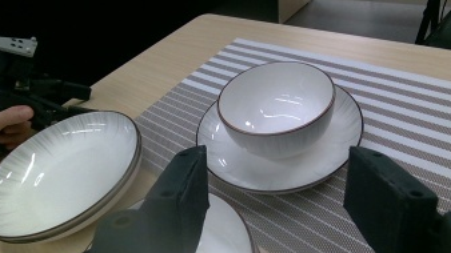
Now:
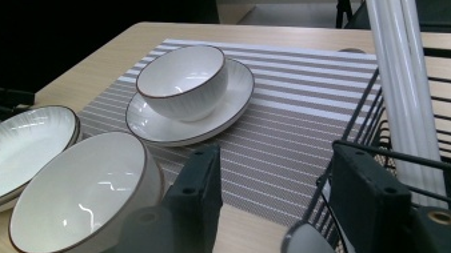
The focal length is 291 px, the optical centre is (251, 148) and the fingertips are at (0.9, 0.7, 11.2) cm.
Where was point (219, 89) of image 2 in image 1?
[324, 127]
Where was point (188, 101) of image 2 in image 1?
[286, 142]
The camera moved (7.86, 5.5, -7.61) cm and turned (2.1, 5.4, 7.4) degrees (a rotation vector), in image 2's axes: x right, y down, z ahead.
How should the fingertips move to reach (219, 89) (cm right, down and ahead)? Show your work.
Same point in image 1: (324, 127)
Lens distortion: small
Corrected for the turn = (324, 127) rotated by (-2.1, -5.4, -7.4) degrees = (293, 131)
Parallax in x = 293 − 219 = 74 px
Pixels from centre = 293 − 251 = 42 px
Depth = (focal length × move right − pixels from centre × move ahead) / parallax = (291 × 7.86 − 42 × (-7.61)) / 74 = (2287.26 − (-319.62)) / 74 = 2606.88 / 74 = 35.2 cm
Right of the camera = (x − centre x) × depth / focal length = (219 − 251) × 35.2 / 291 = -3.9 cm
Down from the camera = (y − centre y) × depth / focal length = (89 − 148) × 35.2 / 291 = -7.1 cm
Offset = (right, down, depth) − fingertips = (-3.9, -7.1, 35.2) − (0.9, 0.7, 11.2) = (-4.8, -7.8, 24.0) cm
Between the fingers? no
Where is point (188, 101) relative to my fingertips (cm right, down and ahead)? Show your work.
Same point in image 1: (286, 142)
Lens distortion: small
Corrected for the turn = (286, 142) rotated by (-2.1, -5.4, -7.4) degrees = (258, 150)
Parallax in x = 258 − 188 = 70 px
Pixels from centre = 258 − 251 = 7 px
Depth = (focal length × move right − pixels from centre × move ahead) / parallax = (291 × 7.86 − 7 × (-7.61)) / 70 = (2287.26 − (-53.27)) / 70 = 2340.53 / 70 = 33.4 cm
Right of the camera = (x − centre x) × depth / focal length = (188 − 251) × 33.4 / 291 = -7.2 cm
Down from the camera = (y − centre y) × depth / focal length = (101 − 148) × 33.4 / 291 = -5.4 cm
Offset = (right, down, depth) − fingertips = (-7.2, -5.4, 33.4) − (0.9, 0.7, 11.2) = (-8.1, -6.1, 22.2) cm
Between the fingers? no
